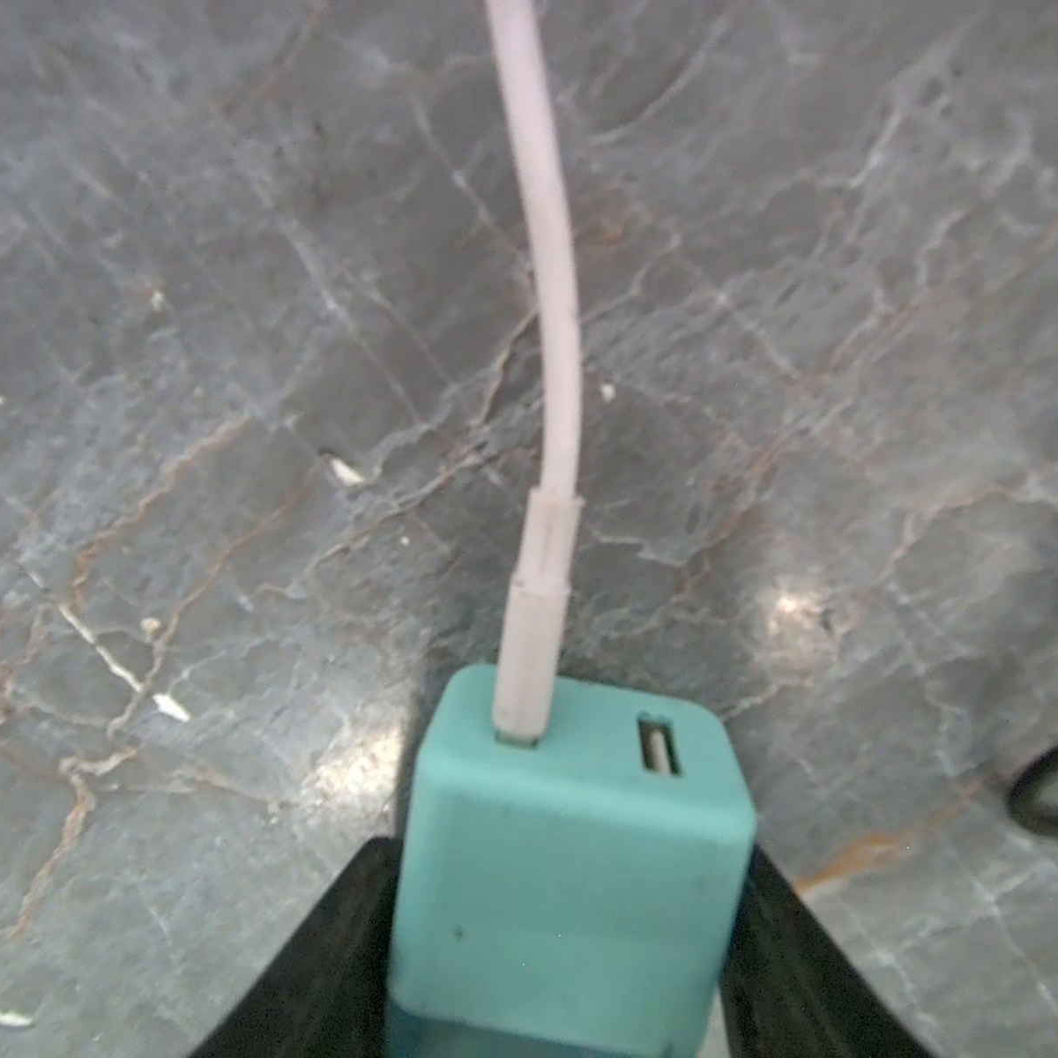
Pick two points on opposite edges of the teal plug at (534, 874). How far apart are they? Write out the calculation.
True span ≈ 3.9 cm
Edges: (404, 856), (737, 902)
Apparent span = √((737 - 404)² + (902 - 856)²) = 336 px
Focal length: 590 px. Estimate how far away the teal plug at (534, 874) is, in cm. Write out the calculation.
Depth = focal length × true span / apparent span = 590 × 3.9 / 336 = 6.8 cm
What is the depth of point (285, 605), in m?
0.088
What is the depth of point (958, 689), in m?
0.086
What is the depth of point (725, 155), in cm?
6.9
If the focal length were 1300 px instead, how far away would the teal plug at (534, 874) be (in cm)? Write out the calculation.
Depth = focal length × true span / apparent span = 1300 × 3.9 / 336 = 15.1 cm
